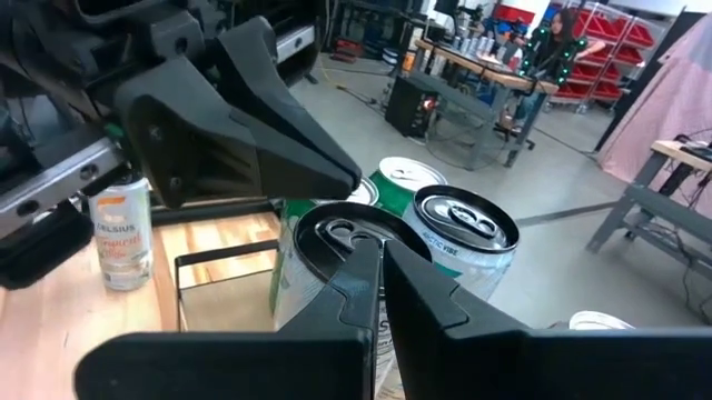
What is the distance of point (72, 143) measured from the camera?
0.128 m

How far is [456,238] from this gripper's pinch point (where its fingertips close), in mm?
59

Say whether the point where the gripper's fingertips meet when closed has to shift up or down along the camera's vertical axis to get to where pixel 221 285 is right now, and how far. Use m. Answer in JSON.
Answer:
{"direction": "down", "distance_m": 0.055}

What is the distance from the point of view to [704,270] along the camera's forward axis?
217.2 cm

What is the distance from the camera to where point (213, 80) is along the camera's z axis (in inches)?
5.99

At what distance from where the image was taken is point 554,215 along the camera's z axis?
9.144ft

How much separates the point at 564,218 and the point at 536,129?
228.0cm

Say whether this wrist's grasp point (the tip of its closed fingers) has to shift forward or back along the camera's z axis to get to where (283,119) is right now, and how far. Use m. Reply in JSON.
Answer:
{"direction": "forward", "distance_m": 0.028}

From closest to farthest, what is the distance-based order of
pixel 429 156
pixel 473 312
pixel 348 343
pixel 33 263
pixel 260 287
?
1. pixel 348 343
2. pixel 473 312
3. pixel 33 263
4. pixel 260 287
5. pixel 429 156

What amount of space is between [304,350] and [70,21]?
0.166 meters

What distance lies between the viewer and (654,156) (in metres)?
2.152

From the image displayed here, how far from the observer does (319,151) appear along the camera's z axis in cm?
13.2

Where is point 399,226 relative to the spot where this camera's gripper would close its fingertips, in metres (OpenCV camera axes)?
(0.009, -0.006, 0.042)

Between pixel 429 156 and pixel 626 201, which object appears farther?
pixel 429 156

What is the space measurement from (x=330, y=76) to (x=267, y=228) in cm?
431.2

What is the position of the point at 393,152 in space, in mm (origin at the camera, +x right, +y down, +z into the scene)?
(334, -375, 3070)

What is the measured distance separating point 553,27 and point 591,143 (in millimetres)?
2137

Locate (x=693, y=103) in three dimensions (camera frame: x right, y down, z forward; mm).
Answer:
(3054, -836, 3218)

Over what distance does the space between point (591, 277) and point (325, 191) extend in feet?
8.457

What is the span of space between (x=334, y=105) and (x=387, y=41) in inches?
85.82

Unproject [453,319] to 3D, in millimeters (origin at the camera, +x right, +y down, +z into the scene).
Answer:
(17, 21, 62)

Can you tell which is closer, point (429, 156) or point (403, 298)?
point (403, 298)

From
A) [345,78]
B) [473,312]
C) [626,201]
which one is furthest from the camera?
[345,78]

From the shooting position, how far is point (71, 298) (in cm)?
41.7

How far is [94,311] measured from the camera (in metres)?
0.410

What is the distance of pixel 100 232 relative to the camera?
0.391m
